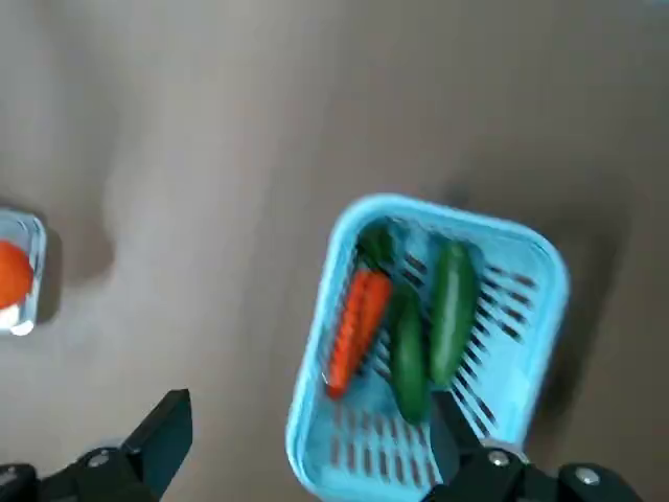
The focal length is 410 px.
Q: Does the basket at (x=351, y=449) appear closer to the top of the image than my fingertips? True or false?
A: False.
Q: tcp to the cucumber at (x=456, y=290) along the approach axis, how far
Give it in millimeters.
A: Approx. 296 mm.
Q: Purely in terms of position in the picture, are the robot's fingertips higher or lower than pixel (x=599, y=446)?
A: Higher.
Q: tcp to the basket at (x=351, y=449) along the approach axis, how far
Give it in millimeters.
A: Approx. 246 mm.
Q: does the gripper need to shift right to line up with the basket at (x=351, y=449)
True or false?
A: true
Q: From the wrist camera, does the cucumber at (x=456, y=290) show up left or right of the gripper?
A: Right!
